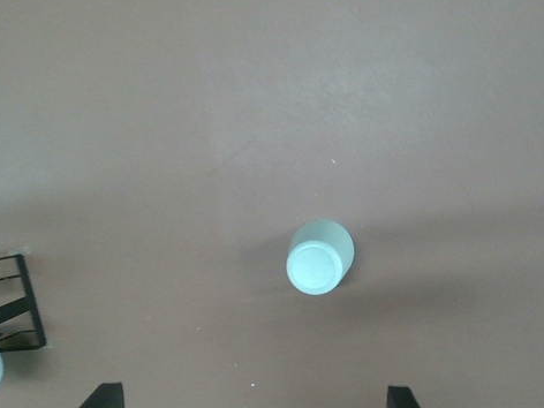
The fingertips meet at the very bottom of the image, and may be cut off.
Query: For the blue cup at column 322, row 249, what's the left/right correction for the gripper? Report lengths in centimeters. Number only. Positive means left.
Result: -4.5
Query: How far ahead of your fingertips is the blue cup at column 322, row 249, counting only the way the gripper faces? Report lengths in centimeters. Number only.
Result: 27.7
